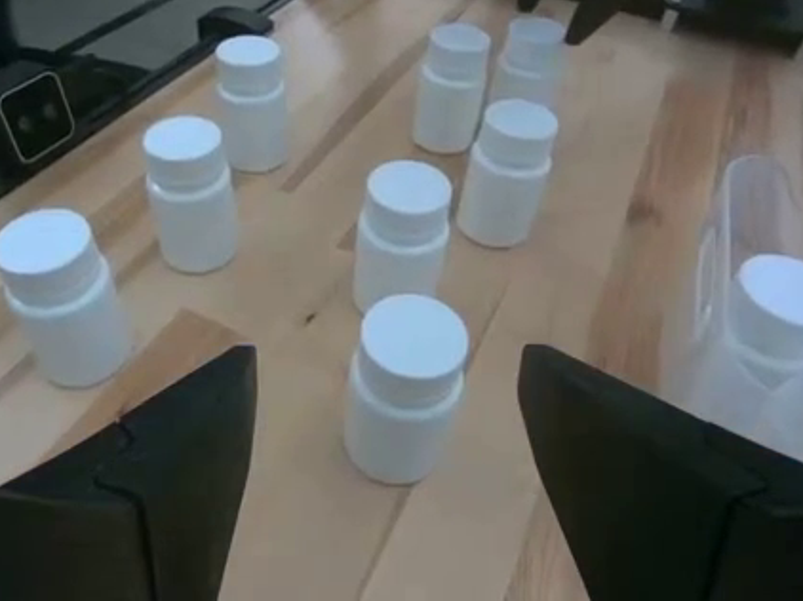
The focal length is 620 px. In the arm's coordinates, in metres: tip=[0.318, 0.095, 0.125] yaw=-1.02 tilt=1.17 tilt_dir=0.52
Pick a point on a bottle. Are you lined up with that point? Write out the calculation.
Bottle: at (59, 295)
Where the gripper would land if lowered straight down: below the picture
Error right in the picture ≈ -0.105 m
Error up in the picture ≈ 0.090 m
Picture right, in the arm's axes = (cos(yaw), sin(yaw)) = (cos(-1.02), sin(-1.02)) = (0.523, -0.852)
Picture up, in the arm's axes = (-sin(yaw), cos(yaw)) = (0.852, 0.523)
Move = error right * picture right + error up * picture up = -0.105 * (0.523, -0.852) + 0.090 * (0.852, 0.523) = (0.022, 0.137) m
Target = tip + move = (0.318, 0.095) + (0.022, 0.137) = (0.340, 0.232) m
Distance to move = sqrt(0.022^2 + 0.137^2) = 0.139 m
Lined up (within 0.02 m)? 0.139 >= 0.02, so no
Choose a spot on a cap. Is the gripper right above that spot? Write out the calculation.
Cap: at (411, 333)
Where the gripper would land if lowered straight down: below the picture
Error right in the picture ≈ 0.020 m
Error up in the picture ≈ 0.065 m
Picture right, in the arm's axes = (cos(yaw), sin(yaw)) = (cos(-1.02), sin(-1.02)) = (0.523, -0.852)
Picture up, in the arm's axes = (-sin(yaw), cos(yaw)) = (0.852, 0.523)
Move = error right * picture right + error up * picture up = 0.020 * (0.523, -0.852) + 0.065 * (0.852, 0.523) = (0.066, 0.017) m
Target = tip + move = (0.318, 0.095) + (0.066, 0.017) = (0.384, 0.112) m
Distance to move = sqrt(0.066^2 + 0.017^2) = 0.068 m
Lined up (within 0.02 m)? 0.068 >= 0.02, so no
